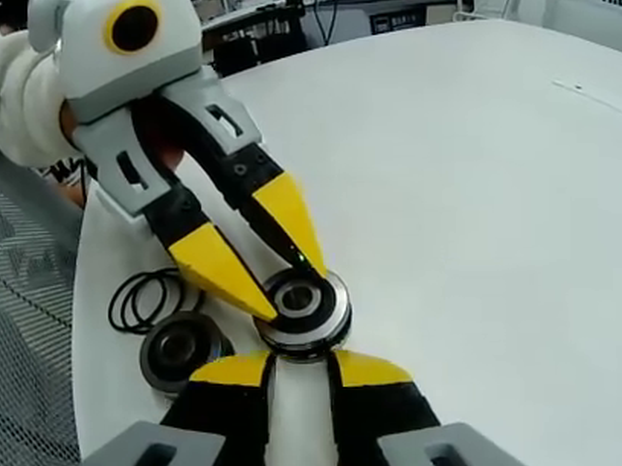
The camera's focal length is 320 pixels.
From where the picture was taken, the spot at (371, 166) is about 23.2 centimeters away.
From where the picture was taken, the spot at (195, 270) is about 11.7 centimeters away.
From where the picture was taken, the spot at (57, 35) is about 9.2 centimeters away.
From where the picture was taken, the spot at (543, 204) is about 16.8 centimeters away.
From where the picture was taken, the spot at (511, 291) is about 13.3 centimeters away.
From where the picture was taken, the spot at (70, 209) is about 26.3 centimeters away.
